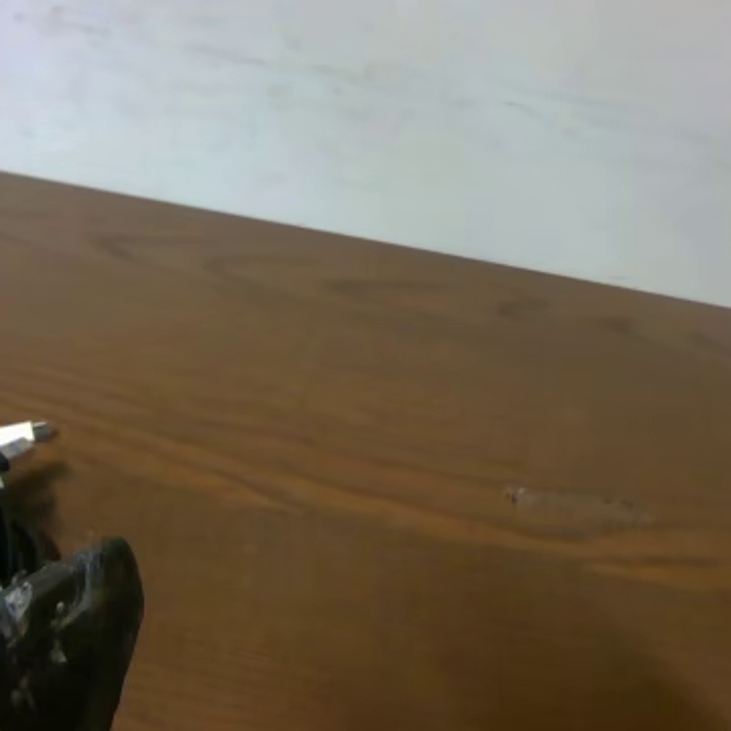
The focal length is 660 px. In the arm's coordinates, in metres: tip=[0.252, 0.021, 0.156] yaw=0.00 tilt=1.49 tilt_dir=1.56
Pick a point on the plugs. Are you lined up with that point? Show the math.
Plugs: at (13, 435)
Spot straight below the gripper: below the image
Gap right in the image ≈ -0.205 m
Gap up in the image ≈ 0.196 m
Image right, in the arm's axes = (cos(yaw), sin(yaw)) = (cos(0.00), sin(0.00)) = (1.000, 0.000)
Image up, in the arm's axes = (-sin(yaw), cos(yaw)) = (0.000, 1.000)
Move = gap right × image right + gap up × image up = -0.205 × (1.000, 0.000) + 0.196 × (0.000, 1.000) = (-0.205, 0.196) m
New position = tip + move = (0.252, 0.021) + (-0.205, 0.196) = (0.047, 0.217) m
Length of the move = √((-0.205)² + 0.196²) = 0.284 m
Lined up (within 0.02 m)? 0.284 ≥ 0.02, so no
